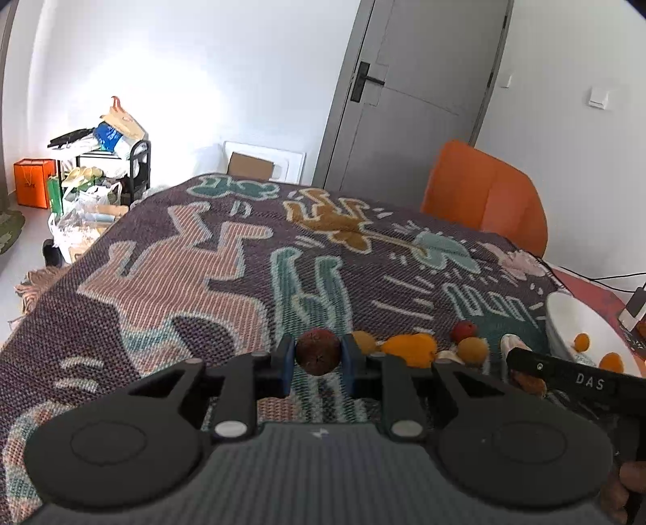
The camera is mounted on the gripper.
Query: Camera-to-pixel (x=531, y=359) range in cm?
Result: approximately 19.0 cm
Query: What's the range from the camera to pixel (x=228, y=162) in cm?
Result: approximately 155.0 cm
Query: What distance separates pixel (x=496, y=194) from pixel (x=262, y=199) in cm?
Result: approximately 73.0 cm
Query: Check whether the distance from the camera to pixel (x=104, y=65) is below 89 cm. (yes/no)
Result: no
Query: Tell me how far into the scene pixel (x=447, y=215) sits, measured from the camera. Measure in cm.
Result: approximately 73.3 cm
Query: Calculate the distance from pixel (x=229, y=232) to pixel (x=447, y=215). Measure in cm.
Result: approximately 61.3 cm
